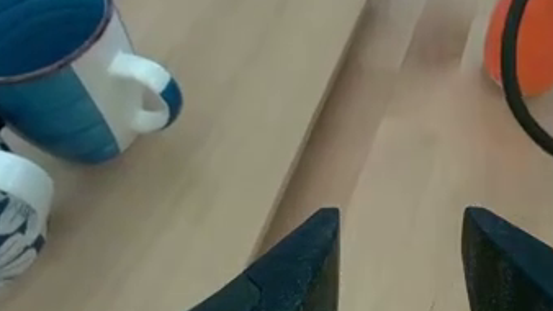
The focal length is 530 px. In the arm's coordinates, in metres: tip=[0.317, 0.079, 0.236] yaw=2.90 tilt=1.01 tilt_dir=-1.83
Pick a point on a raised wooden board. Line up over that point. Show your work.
Raised wooden board: pixel (264, 15)
Going straight down, the gripper lands: below the picture
Error right in the picture ≈ -0.074 m
Error up in the picture ≈ 0.283 m
Picture right, in the arm's axes = (cos(yaw), sin(yaw)) = (cos(2.90), sin(2.90)) = (-0.971, 0.239)
Picture up, in the arm's axes = (-sin(yaw), cos(yaw)) = (-0.239, -0.971)
Move = error right × picture right + error up × picture up = -0.074 × (-0.971, 0.239) + 0.283 × (-0.239, -0.971) = (0.004, -0.292) m
Goal = tip + move = (0.317, 0.079) + (0.004, -0.292) = (0.321, -0.213) m
Distance to move = √(0.004² + (-0.292)²) = 0.292 m
Lined up before the move (within 0.02 m)? 0.292 ≥ 0.02, so no
